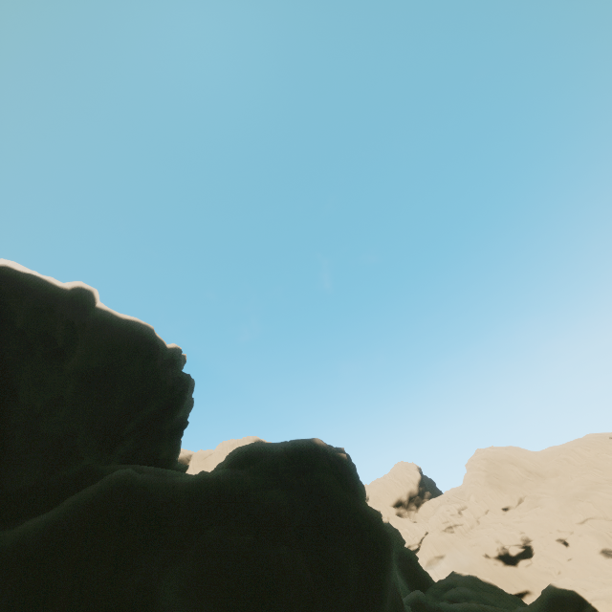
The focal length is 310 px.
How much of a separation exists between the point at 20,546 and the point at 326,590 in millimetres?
15095

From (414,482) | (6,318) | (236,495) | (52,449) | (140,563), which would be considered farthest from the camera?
(414,482)

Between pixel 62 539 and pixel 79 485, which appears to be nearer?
pixel 62 539

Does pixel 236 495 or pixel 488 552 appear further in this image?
pixel 488 552

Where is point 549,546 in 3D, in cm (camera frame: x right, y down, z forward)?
(3691, 3647, 4641)

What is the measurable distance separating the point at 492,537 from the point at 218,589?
56.9m

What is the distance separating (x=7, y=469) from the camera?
19.0 metres

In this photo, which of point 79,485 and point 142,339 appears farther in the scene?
point 142,339

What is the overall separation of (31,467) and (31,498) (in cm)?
185

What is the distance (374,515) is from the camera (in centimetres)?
1783

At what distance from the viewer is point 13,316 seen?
23.5 metres

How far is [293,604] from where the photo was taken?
12844 millimetres

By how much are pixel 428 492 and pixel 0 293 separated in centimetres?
8840

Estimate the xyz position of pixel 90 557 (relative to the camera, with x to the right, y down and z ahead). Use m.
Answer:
(-10.60, 12.34, 15.05)

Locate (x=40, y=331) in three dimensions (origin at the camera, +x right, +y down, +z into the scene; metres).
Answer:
(-21.52, 2.05, 24.81)

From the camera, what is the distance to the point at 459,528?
56906mm

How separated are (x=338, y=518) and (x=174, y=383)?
24.9 meters

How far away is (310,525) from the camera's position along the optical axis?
1659 centimetres

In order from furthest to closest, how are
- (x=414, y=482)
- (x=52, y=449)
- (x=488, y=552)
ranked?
(x=414, y=482) > (x=488, y=552) > (x=52, y=449)

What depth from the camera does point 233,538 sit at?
49.6ft

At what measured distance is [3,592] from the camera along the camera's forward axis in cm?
1338

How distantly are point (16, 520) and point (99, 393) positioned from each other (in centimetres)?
1115

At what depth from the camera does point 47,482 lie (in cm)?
2020
